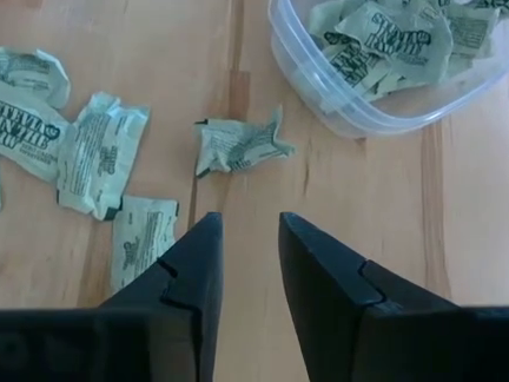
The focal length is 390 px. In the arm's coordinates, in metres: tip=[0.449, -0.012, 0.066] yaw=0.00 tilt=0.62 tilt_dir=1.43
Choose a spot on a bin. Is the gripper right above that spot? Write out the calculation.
Bin: pixel (319, 87)
Going straight down, the gripper lands at: (229, 247)
Error right in the picture ~ 0.033 m
Error up in the picture ~ 0.063 m
Picture right, in the arm's axes = (cos(yaw), sin(yaw)) = (cos(0.00), sin(0.00)) = (1.000, 0.000)
Picture up, in the arm's axes = (-sin(yaw), cos(yaw)) = (0.000, 1.000)
Move = error right * picture right + error up * picture up = 0.033 * (1.000, 0.000) + 0.063 * (0.000, 1.000) = (0.033, 0.063) m
Goal = tip + move = (0.449, -0.012) + (0.033, 0.063) = (0.482, 0.051) m
Length of the move = sqrt(0.033**2 + 0.063**2) = 0.071 m
Lined up (within 0.02 m)? 0.071 >= 0.02, so no
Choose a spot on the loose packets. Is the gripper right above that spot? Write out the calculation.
Loose packets: pixel (101, 151)
Going straight down, the gripper lands at: (229, 247)
Error right in the picture ~ -0.059 m
Error up in the picture ~ 0.041 m
Picture right, in the arm's axes = (cos(yaw), sin(yaw)) = (cos(0.00), sin(0.00)) = (1.000, 0.000)
Picture up, in the arm's axes = (-sin(yaw), cos(yaw)) = (0.000, 1.000)
Move = error right * picture right + error up * picture up = -0.059 * (1.000, 0.000) + 0.041 * (0.000, 1.000) = (-0.059, 0.041) m
Goal = tip + move = (0.449, -0.012) + (-0.059, 0.041) = (0.390, 0.029) m
Length of the move = sqrt((-0.059)**2 + 0.041**2) = 0.072 m
Lined up (within 0.02 m)? 0.072 >= 0.02, so no
